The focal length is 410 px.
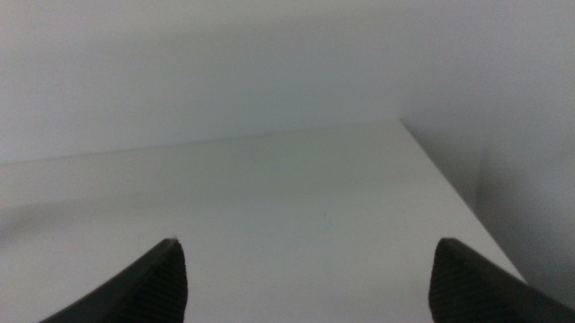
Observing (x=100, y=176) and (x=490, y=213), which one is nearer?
(x=100, y=176)

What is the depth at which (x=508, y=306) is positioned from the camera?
0.267ft

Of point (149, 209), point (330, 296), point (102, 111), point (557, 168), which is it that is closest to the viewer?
point (330, 296)

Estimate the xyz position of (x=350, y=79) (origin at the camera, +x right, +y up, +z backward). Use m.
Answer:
(0.109, 0.133, -0.639)

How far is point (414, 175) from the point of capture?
51.3cm

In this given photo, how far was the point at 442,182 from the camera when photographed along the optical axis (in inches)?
19.33

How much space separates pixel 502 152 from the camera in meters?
0.662

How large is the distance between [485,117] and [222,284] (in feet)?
1.771

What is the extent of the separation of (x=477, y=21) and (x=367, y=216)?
0.377m

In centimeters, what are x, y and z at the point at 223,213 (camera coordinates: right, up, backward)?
(-6.8, -5.9, -47.6)

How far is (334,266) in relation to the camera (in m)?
0.377

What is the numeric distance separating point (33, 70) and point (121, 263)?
363 millimetres

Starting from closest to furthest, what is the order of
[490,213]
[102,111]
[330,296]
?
[330,296] < [102,111] < [490,213]

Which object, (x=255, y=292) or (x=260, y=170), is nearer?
(x=255, y=292)

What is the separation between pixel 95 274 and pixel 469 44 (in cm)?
59.8

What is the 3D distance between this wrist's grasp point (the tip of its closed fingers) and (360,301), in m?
0.240

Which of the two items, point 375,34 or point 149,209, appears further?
point 375,34

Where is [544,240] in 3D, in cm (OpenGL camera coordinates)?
(38.6, -11.3, -60.0)

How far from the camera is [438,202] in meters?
0.454

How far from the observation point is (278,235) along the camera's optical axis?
427 millimetres

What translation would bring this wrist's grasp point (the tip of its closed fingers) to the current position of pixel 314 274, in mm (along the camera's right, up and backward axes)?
(22, -69, -251)

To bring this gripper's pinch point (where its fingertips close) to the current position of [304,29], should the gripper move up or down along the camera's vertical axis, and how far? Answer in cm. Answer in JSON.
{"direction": "up", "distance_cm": 23.1}

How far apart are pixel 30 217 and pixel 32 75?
0.222m

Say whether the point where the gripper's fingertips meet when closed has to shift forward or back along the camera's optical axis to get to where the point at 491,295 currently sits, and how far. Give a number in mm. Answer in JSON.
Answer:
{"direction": "back", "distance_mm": 31}

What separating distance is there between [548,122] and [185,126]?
0.533 metres

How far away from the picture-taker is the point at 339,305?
0.335 metres

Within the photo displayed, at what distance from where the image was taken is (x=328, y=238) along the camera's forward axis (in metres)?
0.416
